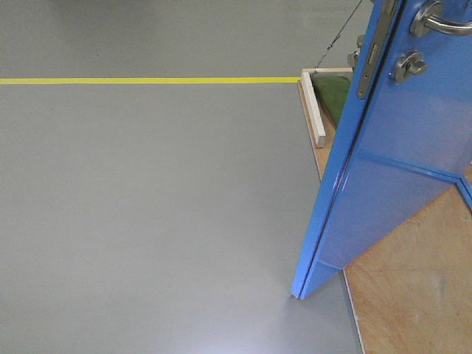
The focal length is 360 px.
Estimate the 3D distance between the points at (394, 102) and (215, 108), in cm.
135.8
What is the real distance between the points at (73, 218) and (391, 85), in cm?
136.9
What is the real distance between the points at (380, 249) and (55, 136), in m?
1.654
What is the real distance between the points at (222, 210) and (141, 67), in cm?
116.9
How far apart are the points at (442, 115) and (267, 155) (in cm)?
92.1
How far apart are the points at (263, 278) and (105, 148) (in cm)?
102.7
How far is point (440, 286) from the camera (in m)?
1.289
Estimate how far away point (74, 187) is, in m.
1.663
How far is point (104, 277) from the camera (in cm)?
137.4
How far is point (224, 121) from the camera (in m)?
1.889
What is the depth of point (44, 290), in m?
1.339
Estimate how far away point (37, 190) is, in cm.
164.0
